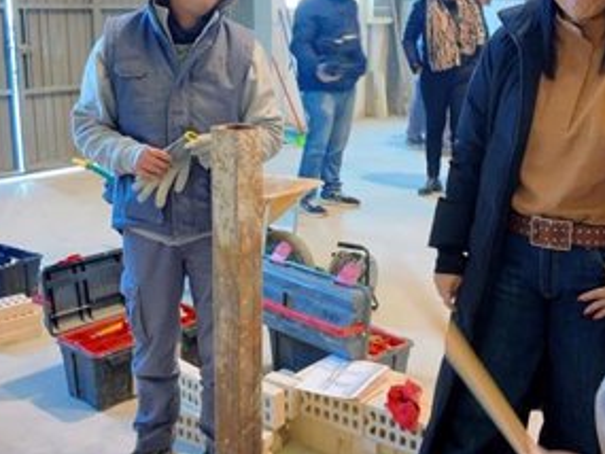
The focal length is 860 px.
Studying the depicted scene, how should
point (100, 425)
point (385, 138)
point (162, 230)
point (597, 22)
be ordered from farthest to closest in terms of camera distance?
point (385, 138), point (100, 425), point (162, 230), point (597, 22)

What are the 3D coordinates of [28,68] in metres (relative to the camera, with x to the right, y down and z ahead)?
(-2.13, -1.23, 6.70)

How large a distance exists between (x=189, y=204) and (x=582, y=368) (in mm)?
1013

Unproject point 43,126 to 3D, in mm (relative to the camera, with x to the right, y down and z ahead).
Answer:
(-2075, -809, 6890)

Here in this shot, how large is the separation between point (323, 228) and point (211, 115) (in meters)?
3.13

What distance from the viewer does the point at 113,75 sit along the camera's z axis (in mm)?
2224

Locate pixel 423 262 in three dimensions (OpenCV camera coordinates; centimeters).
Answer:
(64, 18, 459)

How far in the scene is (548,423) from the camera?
1.79 metres

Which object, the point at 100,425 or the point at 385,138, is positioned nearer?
the point at 100,425

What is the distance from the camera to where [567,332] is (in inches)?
65.8

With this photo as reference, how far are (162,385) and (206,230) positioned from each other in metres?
0.50

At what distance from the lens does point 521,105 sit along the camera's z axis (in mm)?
1631

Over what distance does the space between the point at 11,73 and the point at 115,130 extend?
4798 mm

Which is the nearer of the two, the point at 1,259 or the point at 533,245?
the point at 533,245

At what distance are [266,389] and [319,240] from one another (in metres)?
2.39

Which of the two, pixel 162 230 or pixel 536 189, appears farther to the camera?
pixel 162 230

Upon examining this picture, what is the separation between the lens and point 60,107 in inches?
275

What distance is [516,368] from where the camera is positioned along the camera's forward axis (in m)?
1.74

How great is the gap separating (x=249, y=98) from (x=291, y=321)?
42.6 inches

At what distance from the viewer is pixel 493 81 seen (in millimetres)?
1703

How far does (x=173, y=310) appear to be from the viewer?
2323mm

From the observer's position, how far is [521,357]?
1.73 metres

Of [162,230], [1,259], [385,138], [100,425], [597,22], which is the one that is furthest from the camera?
[385,138]
